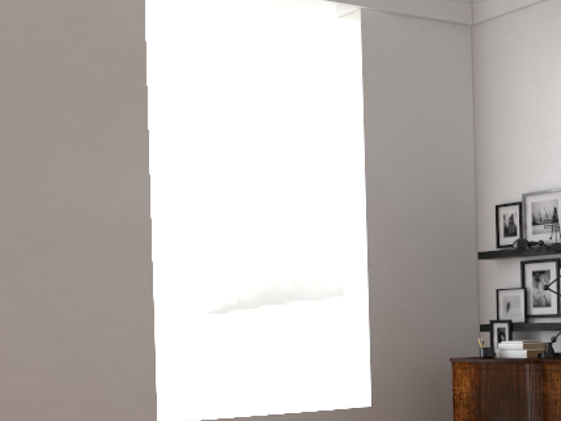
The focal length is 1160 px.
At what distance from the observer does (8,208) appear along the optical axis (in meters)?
6.79

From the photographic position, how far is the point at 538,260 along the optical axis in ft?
26.3

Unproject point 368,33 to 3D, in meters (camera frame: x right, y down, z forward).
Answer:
(0.62, -1.23, 8.27)

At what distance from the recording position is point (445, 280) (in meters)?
8.43

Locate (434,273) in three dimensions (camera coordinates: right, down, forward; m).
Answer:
(1.12, 0.46, 8.38)

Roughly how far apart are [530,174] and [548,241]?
0.53 metres

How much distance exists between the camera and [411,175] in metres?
8.35

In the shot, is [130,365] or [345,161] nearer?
[130,365]

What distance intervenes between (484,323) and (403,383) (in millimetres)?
839

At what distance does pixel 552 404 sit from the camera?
699cm

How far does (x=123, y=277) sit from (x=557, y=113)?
3167mm

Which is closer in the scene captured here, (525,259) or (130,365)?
(130,365)

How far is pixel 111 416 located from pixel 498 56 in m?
3.83

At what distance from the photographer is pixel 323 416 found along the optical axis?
7.77 meters

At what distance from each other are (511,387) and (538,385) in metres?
0.20

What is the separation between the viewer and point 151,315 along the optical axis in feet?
23.6

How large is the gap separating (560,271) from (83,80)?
11.1ft

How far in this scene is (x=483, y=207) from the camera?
338 inches

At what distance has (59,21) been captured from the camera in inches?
279

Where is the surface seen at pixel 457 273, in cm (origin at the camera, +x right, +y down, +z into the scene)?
(130, 47, 849)

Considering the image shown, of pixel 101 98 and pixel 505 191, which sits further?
pixel 505 191
